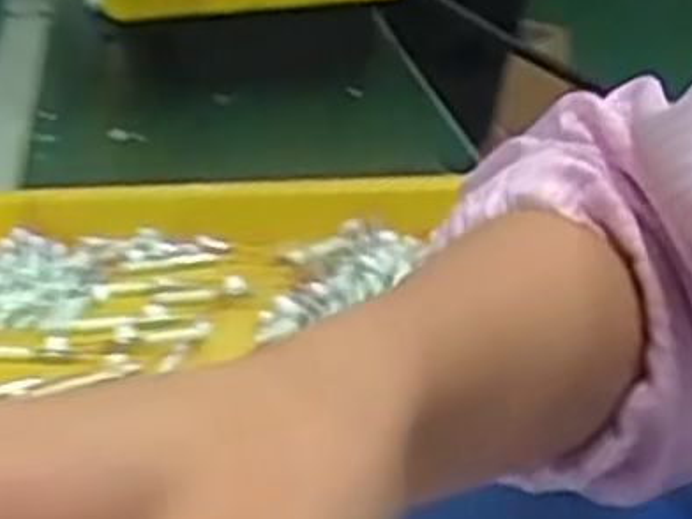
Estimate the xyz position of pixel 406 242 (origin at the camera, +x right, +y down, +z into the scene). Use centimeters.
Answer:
(3.1, -0.8, 63.8)

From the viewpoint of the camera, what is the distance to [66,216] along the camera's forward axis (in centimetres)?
66.4

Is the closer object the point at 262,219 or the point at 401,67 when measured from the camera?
the point at 262,219

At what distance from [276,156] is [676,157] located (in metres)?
0.647

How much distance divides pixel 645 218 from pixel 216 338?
28.6 cm

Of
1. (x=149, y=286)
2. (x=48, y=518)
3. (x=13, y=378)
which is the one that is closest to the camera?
(x=48, y=518)

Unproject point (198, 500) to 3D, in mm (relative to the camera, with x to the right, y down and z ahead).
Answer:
(-19, 31, 155)

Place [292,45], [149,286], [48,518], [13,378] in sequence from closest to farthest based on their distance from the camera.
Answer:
[48,518], [13,378], [149,286], [292,45]

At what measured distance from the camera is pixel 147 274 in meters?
0.641

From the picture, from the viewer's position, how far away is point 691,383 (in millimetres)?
325

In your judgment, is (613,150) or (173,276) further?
(173,276)

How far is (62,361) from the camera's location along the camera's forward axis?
56.8 centimetres

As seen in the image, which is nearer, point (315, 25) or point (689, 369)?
point (689, 369)

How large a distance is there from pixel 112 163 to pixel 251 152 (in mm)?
111

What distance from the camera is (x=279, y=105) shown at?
922 millimetres

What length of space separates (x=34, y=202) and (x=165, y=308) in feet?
0.357

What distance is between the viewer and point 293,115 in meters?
0.927

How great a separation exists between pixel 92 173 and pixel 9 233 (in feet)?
0.811

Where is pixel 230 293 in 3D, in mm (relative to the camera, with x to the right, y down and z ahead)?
(-58, 17, 620)

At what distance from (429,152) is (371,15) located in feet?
0.385

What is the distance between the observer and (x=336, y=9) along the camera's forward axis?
933 mm

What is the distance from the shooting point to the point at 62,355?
1.870ft

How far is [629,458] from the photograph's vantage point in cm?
33.5
